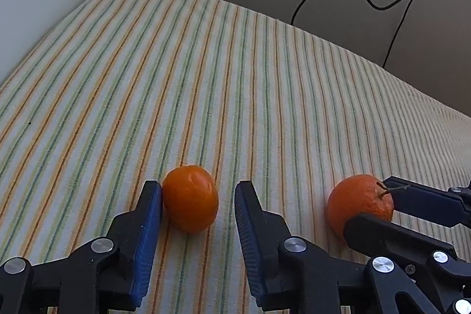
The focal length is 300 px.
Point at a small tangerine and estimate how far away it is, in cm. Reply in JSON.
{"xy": [190, 198], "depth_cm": 11.0}
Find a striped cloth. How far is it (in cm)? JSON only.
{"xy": [157, 82], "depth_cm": 16.9}
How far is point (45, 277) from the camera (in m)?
0.062
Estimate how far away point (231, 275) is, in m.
0.109
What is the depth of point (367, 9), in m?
0.395
